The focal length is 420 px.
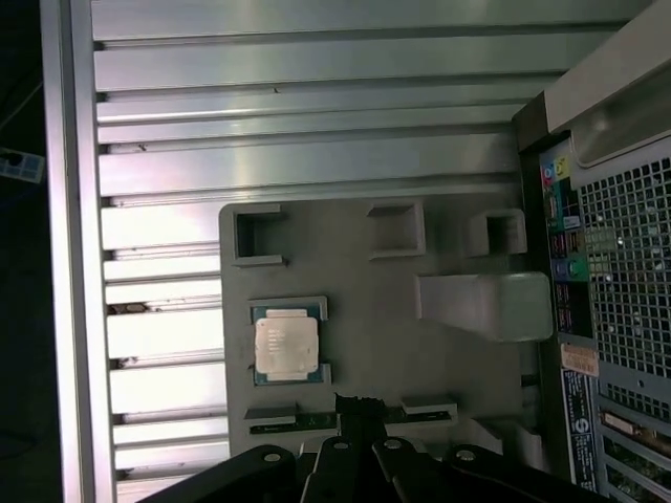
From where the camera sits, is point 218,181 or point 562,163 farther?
point 218,181

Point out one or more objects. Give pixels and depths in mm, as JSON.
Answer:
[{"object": "ribbed aluminium table", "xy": [316, 63], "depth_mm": 320}, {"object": "bright lid", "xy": [285, 347], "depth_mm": 286}, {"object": "fixture plate", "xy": [377, 315], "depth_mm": 306}]

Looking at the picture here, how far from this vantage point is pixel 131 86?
311 mm

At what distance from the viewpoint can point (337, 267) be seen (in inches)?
12.02

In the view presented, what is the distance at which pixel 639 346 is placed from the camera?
230 millimetres

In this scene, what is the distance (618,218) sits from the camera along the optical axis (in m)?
0.235

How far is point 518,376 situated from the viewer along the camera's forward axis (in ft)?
1.017

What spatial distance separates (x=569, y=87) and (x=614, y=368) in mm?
170

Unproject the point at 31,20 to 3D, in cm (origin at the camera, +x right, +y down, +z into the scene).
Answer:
(-82.5, -64.9, 112.5)

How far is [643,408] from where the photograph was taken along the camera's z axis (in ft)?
0.760

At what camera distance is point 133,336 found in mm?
302

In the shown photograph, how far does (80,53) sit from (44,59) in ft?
0.084

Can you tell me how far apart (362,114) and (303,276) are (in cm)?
13.2

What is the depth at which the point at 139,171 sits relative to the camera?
1.013 ft

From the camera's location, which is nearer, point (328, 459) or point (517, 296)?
point (328, 459)

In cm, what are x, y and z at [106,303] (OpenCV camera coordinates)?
(-16.8, 3.4, 30.4)

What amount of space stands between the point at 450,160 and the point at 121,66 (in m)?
0.261
